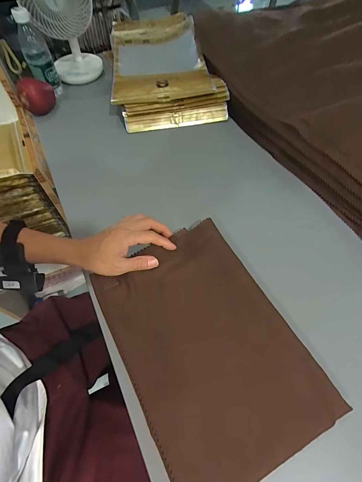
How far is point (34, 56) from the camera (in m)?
0.590
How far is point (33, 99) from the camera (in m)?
0.596
